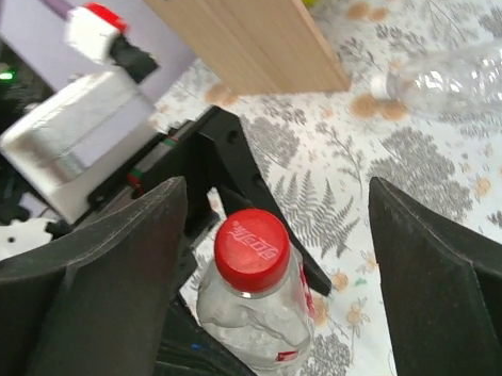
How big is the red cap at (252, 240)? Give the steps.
Physical span ≈ 3.1 cm
Opposite edges: (252, 209), (252, 292)
Span in the image = 292 - 209 = 83 px
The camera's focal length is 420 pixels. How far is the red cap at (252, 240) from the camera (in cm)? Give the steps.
Distance = focal length · physical span / span in the image = 420 · 3.1 / 83 = 15.7 cm
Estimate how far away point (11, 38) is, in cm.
62.6
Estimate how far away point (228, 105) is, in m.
0.675
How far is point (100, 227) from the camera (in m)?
0.098
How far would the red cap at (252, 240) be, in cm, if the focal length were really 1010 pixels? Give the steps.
Distance = focal length · physical span / span in the image = 1010 · 3.1 / 83 = 37.7 cm
